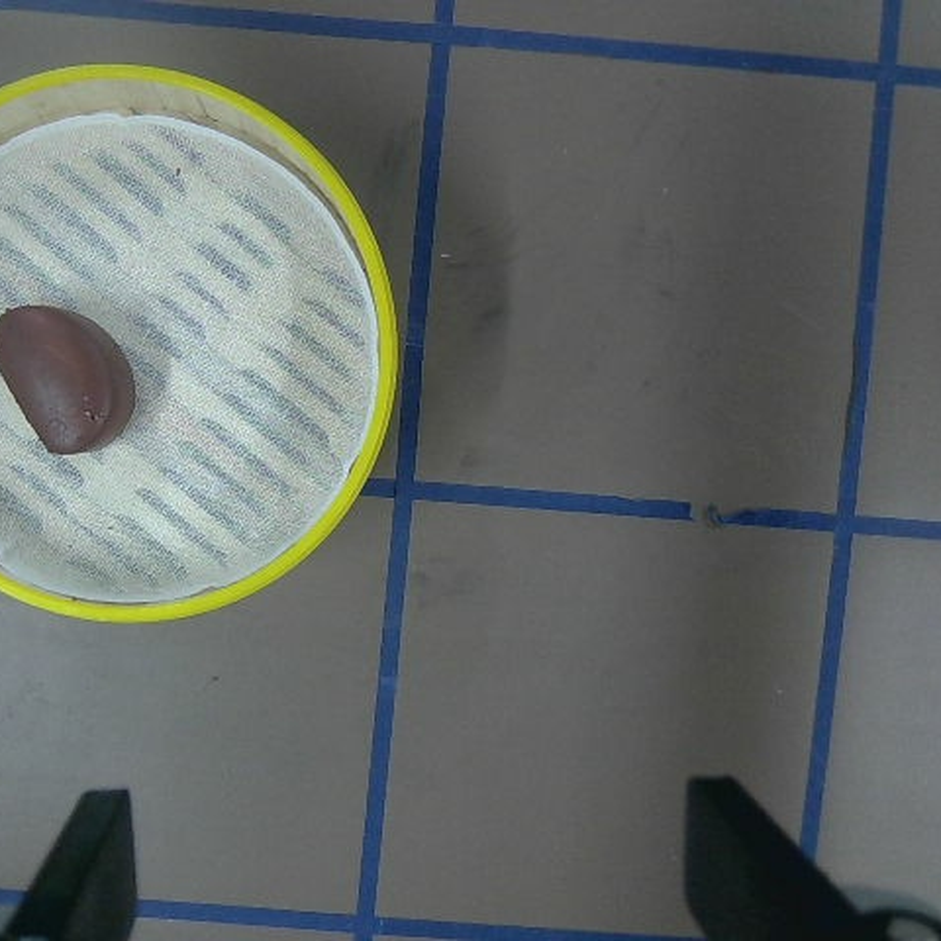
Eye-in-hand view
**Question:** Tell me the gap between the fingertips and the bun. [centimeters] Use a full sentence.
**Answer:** The separation between the fingertips and the bun measures 25.1 centimetres.

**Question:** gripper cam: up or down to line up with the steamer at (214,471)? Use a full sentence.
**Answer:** In image space, the end effector points at the steamer after moving up.

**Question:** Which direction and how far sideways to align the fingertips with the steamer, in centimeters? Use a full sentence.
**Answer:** Lining my fingers up with the steamer takes a sideways move of 6.7 centimetres left.

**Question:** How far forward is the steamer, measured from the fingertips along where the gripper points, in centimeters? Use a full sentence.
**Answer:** The forward offset of the steamer from the gripper's fingertips along the tool axis is 24.9 centimetres.

